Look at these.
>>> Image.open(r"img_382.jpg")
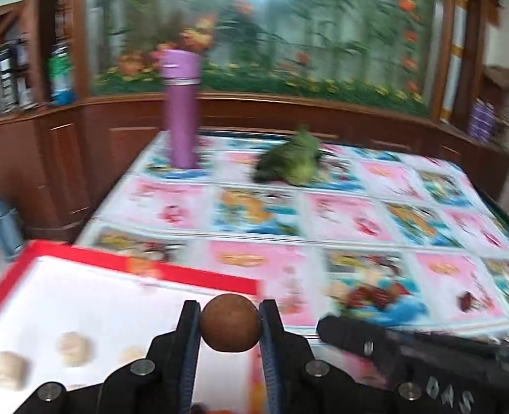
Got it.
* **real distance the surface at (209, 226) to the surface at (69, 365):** 25.7 centimeters
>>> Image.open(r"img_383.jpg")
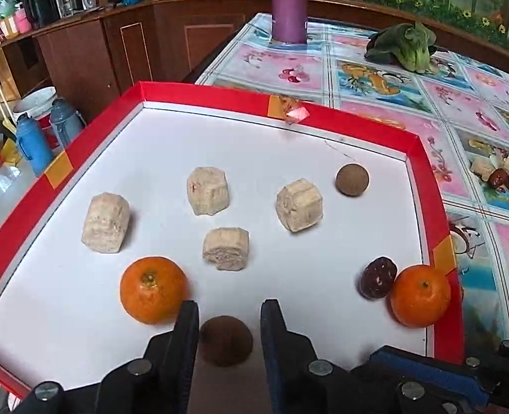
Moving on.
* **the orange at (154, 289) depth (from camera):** 12.4 centimeters
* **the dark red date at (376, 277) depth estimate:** 14.8 centimeters
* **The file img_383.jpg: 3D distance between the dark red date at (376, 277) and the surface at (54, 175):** 21.1 centimeters
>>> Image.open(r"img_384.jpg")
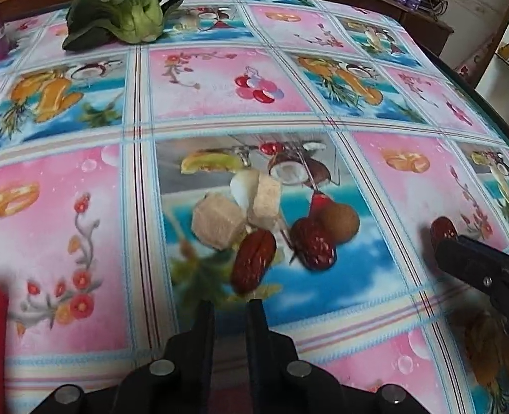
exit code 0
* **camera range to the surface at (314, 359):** 12.1 centimeters
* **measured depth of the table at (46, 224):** 13.6 centimeters
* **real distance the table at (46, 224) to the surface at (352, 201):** 17.7 centimeters
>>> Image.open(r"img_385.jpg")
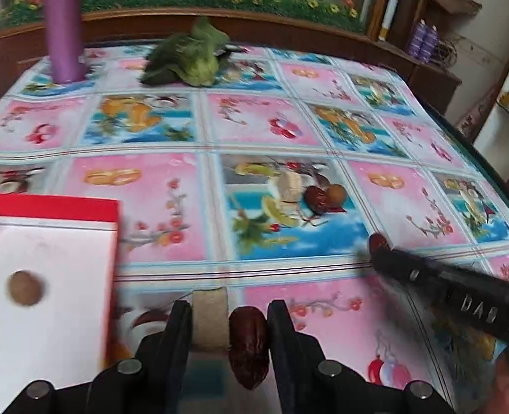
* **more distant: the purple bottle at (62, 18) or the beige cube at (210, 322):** The purple bottle
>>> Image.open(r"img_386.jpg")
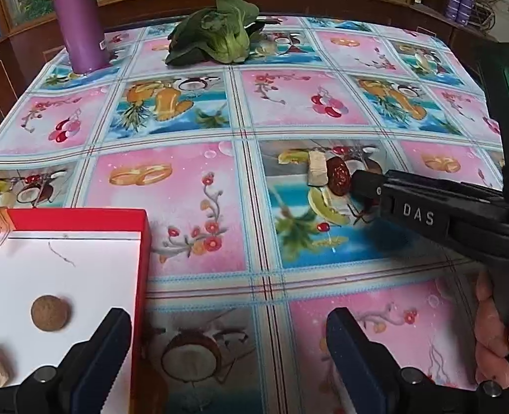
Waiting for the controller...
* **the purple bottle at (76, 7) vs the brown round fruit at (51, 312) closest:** The brown round fruit
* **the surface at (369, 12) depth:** 107.9 centimeters
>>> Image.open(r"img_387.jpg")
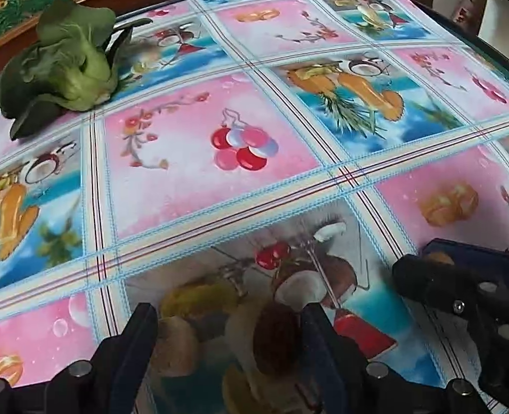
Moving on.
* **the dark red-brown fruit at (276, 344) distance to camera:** 12.1 centimeters
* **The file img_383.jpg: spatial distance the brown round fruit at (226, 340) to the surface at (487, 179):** 28.2 centimeters
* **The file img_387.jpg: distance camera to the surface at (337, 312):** 12.7 centimeters
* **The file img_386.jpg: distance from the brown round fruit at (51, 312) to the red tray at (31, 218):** 7.5 centimeters
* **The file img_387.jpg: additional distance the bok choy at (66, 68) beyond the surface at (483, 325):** 12.0 centimeters
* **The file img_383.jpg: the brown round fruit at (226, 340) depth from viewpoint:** 13.1 centimeters
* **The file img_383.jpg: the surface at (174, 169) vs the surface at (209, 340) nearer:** The surface at (209, 340)
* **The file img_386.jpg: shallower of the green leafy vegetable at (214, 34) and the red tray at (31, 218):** The red tray
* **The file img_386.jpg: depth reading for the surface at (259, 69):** 36.4 centimeters
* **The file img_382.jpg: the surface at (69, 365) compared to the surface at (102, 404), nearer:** The surface at (102, 404)
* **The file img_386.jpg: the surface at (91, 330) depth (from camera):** 14.8 centimeters
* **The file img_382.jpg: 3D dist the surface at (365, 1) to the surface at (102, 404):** 160.7 centimeters
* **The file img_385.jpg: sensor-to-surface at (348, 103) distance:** 48.0 centimeters
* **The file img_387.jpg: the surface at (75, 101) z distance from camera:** 21.5 centimeters
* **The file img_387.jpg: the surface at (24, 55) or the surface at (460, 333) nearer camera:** The surface at (460, 333)
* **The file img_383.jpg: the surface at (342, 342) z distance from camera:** 13.8 centimeters
